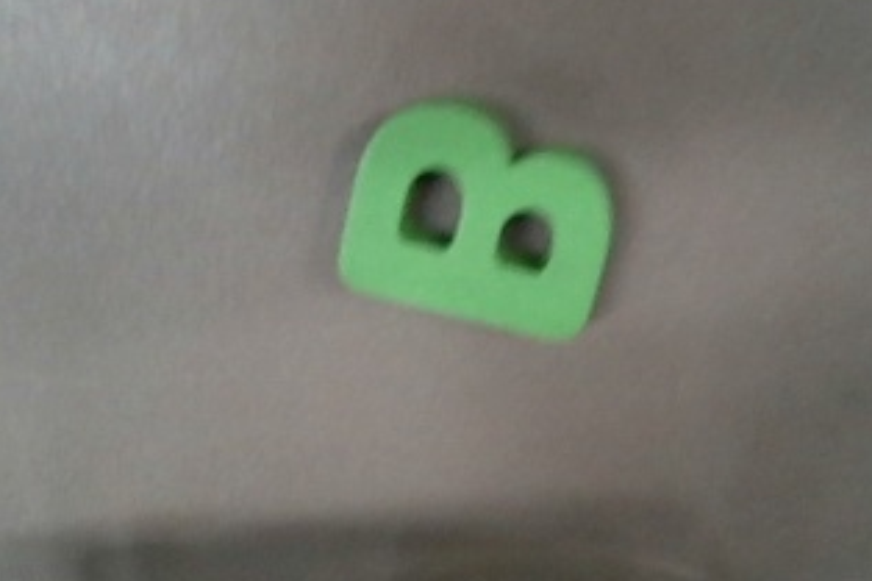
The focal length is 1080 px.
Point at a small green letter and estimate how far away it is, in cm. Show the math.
Pixel: (470, 273)
Opposite edges: (354, 184), (610, 248)
Size in pixels = sqrt((610 - 354)^2 + (248 - 184)^2) = 264 px
Physical size: about 3.1 cm
Distance from the camera = focal length * physical size / size in pixels = 1080 * 3.1 / 264 = 12.7 cm
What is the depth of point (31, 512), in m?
0.150
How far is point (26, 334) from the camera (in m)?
0.143
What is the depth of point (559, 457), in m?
0.142
